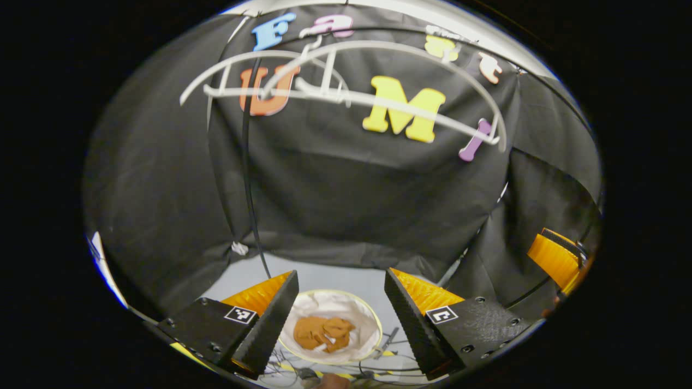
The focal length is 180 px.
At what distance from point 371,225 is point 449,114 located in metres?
0.806

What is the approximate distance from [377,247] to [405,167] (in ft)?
2.271

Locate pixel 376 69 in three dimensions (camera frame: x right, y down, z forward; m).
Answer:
(0.127, -0.593, 0.538)

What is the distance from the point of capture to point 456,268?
96.2 centimetres

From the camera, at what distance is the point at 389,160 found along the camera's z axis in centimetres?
77.2

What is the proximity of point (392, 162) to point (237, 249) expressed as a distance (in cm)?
126.1

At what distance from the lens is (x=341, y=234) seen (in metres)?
1.095

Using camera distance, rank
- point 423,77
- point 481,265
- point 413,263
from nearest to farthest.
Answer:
point 423,77 < point 481,265 < point 413,263

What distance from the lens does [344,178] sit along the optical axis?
85.0cm

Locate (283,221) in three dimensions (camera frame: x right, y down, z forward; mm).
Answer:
(-405, 199, 1067)

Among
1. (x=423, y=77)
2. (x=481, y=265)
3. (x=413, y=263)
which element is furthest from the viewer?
(x=413, y=263)

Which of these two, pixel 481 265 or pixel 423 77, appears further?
pixel 481 265

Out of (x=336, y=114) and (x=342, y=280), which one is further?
(x=342, y=280)

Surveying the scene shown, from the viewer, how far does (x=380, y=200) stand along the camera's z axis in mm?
915

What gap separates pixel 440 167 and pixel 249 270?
59.07 inches

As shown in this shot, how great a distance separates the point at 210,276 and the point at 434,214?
5.388 ft

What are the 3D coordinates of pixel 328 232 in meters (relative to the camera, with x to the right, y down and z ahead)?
(-0.110, 0.278, 1.090)

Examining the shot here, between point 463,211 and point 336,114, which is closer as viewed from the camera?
point 336,114

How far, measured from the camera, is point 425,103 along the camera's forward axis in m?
0.584

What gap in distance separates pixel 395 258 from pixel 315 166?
91.2 centimetres

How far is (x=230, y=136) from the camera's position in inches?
27.82

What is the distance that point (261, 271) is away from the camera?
1.100 metres

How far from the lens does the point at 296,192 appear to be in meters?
0.919
